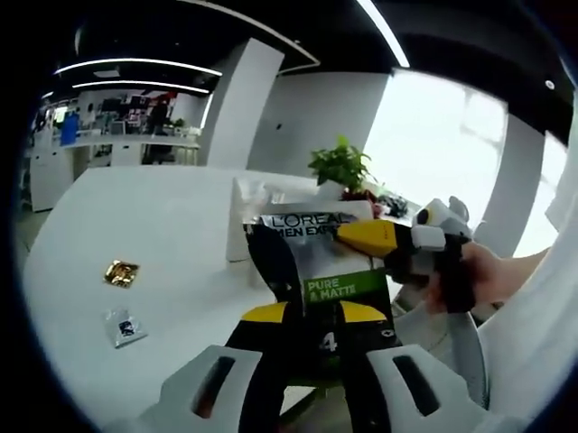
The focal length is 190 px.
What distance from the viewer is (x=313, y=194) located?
1160 mm

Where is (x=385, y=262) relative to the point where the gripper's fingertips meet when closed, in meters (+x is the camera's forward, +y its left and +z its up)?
(0.031, -0.070, 0.015)

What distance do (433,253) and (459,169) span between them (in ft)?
7.385

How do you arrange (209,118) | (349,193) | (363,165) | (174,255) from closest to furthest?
(174,255), (363,165), (349,193), (209,118)

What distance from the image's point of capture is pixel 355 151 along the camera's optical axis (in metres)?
1.054

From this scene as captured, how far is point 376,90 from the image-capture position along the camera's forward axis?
208.6 cm

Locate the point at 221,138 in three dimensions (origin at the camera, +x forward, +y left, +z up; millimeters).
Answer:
(2368, 1246, 1211)

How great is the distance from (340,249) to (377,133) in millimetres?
2512

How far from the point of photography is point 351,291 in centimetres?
13.2

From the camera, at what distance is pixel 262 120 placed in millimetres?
3275

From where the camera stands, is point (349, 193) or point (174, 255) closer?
point (174, 255)

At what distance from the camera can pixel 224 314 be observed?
0.797 ft

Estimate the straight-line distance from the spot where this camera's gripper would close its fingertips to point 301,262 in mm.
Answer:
24

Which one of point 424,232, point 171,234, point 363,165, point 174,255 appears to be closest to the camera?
point 424,232

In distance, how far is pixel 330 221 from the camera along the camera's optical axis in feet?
0.517

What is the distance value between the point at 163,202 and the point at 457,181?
2.476 metres

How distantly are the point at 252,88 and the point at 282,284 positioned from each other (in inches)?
119.07

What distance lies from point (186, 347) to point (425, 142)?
253.3 cm

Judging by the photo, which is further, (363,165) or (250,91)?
(250,91)

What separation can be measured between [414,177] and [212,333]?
92.58 inches

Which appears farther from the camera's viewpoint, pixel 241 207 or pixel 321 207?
pixel 241 207

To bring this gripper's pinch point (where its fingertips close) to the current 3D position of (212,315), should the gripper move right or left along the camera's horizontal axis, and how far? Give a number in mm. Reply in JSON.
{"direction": "left", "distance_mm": 138}

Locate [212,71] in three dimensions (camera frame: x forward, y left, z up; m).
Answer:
(3.146, 2.345, 3.703)

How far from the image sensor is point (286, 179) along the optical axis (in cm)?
136.2

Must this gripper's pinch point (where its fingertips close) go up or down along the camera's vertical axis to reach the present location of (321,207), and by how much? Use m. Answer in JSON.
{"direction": "up", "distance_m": 0.063}

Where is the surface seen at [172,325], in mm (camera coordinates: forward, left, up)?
(185, 186, -142)

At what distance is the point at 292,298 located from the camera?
11.9 centimetres
